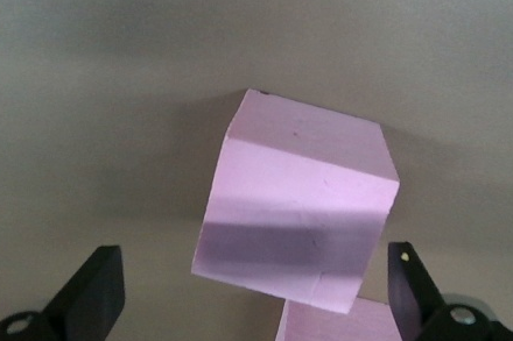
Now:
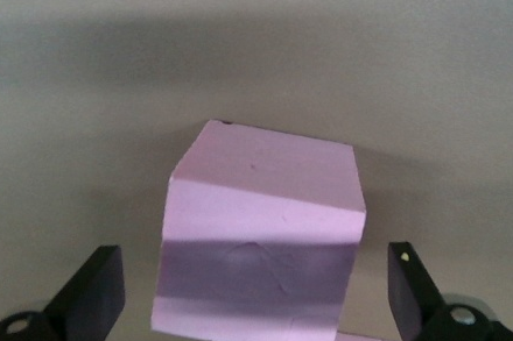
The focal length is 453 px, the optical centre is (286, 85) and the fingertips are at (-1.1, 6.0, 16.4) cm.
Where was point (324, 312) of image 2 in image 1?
[351, 269]
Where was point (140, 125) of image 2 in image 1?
[181, 88]
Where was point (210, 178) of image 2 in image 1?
[260, 140]
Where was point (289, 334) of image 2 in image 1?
[317, 286]
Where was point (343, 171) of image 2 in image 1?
[374, 145]
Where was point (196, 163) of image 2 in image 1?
[245, 126]
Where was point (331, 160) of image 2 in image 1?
[363, 134]
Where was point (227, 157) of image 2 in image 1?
[271, 123]
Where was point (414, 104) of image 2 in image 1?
[440, 89]
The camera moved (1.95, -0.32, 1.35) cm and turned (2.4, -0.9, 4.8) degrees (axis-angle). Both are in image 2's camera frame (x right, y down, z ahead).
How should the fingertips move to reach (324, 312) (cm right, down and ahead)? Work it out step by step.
Same point in image 1: (351, 269)
Lens distortion: small
With the camera's turn undone = (351, 269) rotated by (-2.4, 0.9, -4.8) degrees = (376, 285)
Parallax in x = 376 - 324 = 52 px
Pixels from centre = 376 - 286 = 90 px
Depth = (focal length * move right - pixels from centre * move ahead) / parallax = (453 * 1.95 - 90 * 1.35) / 52 = (883.35 - 121.5) / 52 = 761.85 / 52 = 14.7 cm
Right of the camera = (x - centre x) * depth / focal length = (324 - 286) * 14.7 / 453 = 1.2 cm
Down from the camera = (y - centre y) * depth / focal length = (312 - 85) * 14.7 / 453 = 7.4 cm
Offset = (right, down, depth) - fingertips = (1.2, 7.4, 14.7) - (-1.1, 6.0, 16.4) = (2.3, 1.4, -1.7) cm
Between the fingers? maybe
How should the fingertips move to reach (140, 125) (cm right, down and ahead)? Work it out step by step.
Same point in image 1: (181, 88)
Lens distortion: small
With the camera's turn undone = (181, 88) rotated by (-2.4, 0.9, -4.8) degrees = (190, 115)
Parallax in x = 190 - 140 = 50 px
Pixels from centre = 190 - 286 = -96 px
Depth = (focal length * move right - pixels from centre * move ahead) / parallax = (453 * 1.95 - (-96) * 1.35) / 50 = (883.35 - (-129.6)) / 50 = 1012.95 / 50 = 20.3 cm
Right of the camera = (x - centre x) * depth / focal length = (140 - 286) * 20.3 / 453 = -6.5 cm
Down from the camera = (y - centre y) * depth / focal length = (125 - 85) * 20.3 / 453 = 1.8 cm
Offset = (right, down, depth) - fingertips = (-6.5, 1.8, 20.3) - (-1.1, 6.0, 16.4) = (-5.4, -4.2, 3.9) cm
Between the fingers? no
